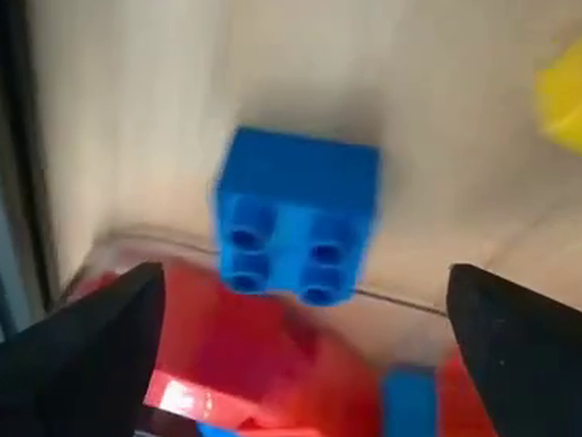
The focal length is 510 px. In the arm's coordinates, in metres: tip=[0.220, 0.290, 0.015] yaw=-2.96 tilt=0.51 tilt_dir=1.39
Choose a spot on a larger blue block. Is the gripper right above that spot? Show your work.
Larger blue block: at (298, 184)
Spot straight below the gripper: (309, 292)
Error right in the image ≈ -0.005 m
Error up in the image ≈ 0.025 m
Image right, in the arm's axes = (cos(yaw), sin(yaw)) = (cos(-2.96), sin(-2.96)) = (-0.984, -0.181)
Image up, in the arm's axes = (-sin(yaw), cos(yaw)) = (0.181, -0.984)
Move = error right × image right + error up × image up = -0.005 × (-0.984, -0.181) + 0.025 × (0.181, -0.984) = (0.009, -0.024) m
Goal = tip + move = (0.220, 0.290) + (0.009, -0.024) = (0.229, 0.266) m
Length of the move = √(0.009² + (-0.024)²) = 0.026 m
Lined up (within 0.02 m)? 0.026 ≥ 0.02, so no
